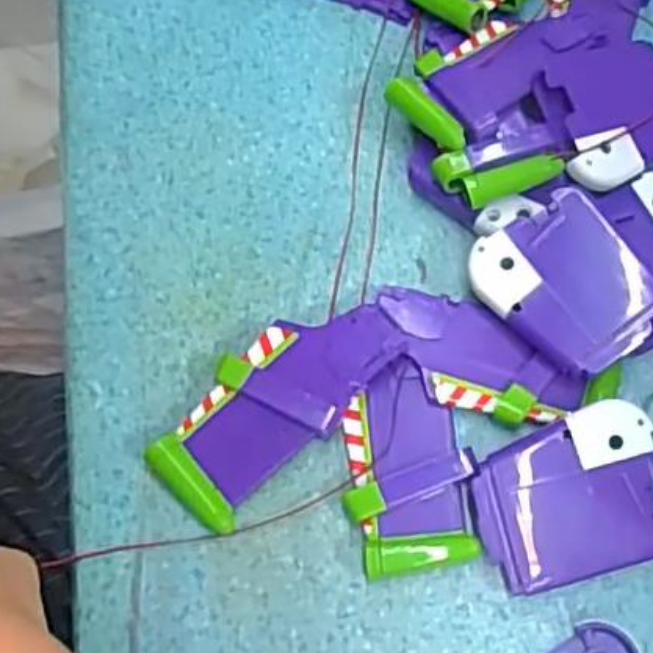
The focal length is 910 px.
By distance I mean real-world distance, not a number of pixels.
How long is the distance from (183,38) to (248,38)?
2.6 cm

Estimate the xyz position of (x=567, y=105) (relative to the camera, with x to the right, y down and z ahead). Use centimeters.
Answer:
(8.9, -8.2, 32.5)

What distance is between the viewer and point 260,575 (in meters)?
0.306

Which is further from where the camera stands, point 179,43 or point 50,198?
point 50,198

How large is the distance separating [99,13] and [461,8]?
0.487ft

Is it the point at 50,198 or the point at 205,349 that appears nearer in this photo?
the point at 205,349

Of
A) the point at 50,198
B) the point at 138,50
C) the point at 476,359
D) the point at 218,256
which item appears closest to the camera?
the point at 476,359

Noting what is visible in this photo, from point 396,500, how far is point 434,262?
9.2 centimetres

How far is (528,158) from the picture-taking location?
1.055ft

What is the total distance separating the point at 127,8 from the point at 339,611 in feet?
0.830

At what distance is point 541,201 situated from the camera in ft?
1.064

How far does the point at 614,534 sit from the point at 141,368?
17.2cm

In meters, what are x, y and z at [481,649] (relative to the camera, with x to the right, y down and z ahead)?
(0.051, 0.104, 0.290)

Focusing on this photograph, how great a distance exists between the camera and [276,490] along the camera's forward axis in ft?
1.035

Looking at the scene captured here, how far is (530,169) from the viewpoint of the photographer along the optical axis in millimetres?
318

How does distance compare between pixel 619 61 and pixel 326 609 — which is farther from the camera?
pixel 619 61

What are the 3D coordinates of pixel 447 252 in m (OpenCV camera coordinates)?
(0.046, -0.028, 0.339)

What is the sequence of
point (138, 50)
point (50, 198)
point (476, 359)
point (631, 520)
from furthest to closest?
1. point (50, 198)
2. point (138, 50)
3. point (476, 359)
4. point (631, 520)

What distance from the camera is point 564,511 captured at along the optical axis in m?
0.285

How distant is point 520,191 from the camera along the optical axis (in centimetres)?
32.4

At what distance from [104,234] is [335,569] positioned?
15.1 centimetres

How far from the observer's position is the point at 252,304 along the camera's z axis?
33.7 centimetres

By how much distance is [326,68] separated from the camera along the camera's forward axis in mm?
371
